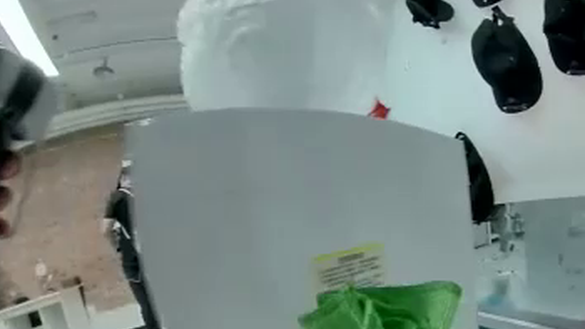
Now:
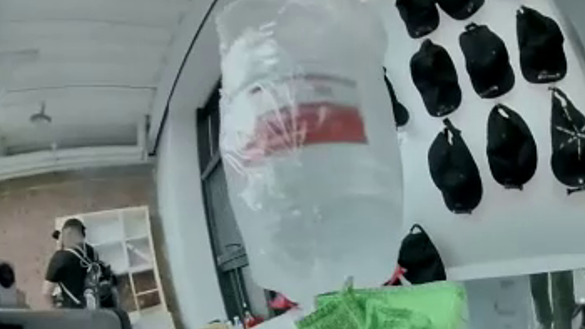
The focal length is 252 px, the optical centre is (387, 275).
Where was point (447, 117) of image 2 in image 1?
[496, 5]
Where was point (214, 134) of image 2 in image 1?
hidden
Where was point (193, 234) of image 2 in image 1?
hidden
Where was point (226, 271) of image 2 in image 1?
hidden
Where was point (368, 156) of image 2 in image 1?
out of view
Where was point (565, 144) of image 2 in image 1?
out of view
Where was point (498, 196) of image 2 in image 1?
[564, 89]
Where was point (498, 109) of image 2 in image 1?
out of view
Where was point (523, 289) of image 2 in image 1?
out of view
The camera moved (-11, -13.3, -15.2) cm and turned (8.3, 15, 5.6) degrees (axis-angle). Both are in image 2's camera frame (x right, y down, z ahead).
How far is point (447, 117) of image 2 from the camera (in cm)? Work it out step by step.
Match in image 1: (496, 5)
Lens distortion: too large to triangulate
Depth by eye ~ 73.0 cm
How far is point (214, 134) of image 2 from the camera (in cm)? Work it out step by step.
Match in image 1: hidden, so can't triangulate
Depth by eye ~ 188.9 cm
